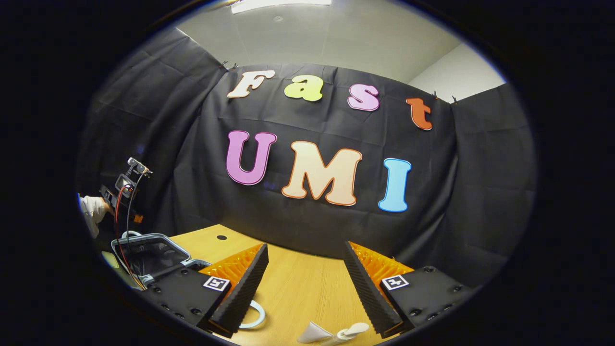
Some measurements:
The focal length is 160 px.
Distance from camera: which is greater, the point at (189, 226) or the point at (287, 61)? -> the point at (287, 61)
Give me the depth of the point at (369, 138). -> ~80.3 centimetres
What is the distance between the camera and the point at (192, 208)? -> ~83.0 centimetres
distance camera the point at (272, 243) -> ~79.3 centimetres
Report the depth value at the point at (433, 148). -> ~75.2 centimetres
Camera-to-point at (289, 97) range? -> ~88.3 centimetres
